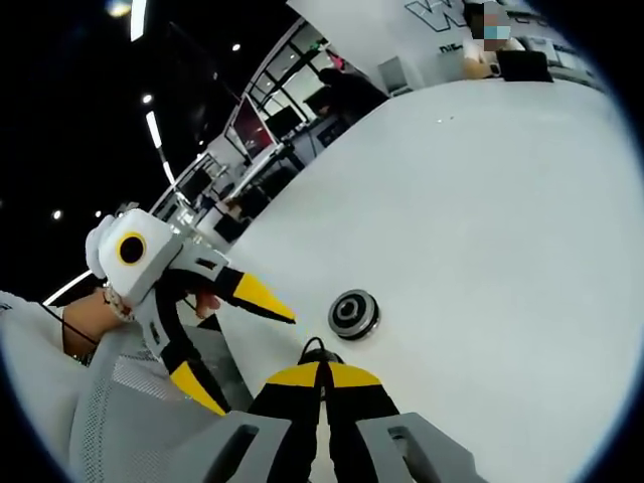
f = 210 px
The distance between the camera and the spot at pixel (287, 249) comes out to 35 cm.
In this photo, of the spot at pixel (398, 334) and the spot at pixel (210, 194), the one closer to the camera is the spot at pixel (398, 334).
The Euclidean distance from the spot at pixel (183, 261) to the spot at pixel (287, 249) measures 21 cm.
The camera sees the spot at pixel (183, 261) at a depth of 16 cm.
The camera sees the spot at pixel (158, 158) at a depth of 292 cm.
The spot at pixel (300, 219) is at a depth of 40 cm.
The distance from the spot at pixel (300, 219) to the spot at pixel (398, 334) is 30 cm.
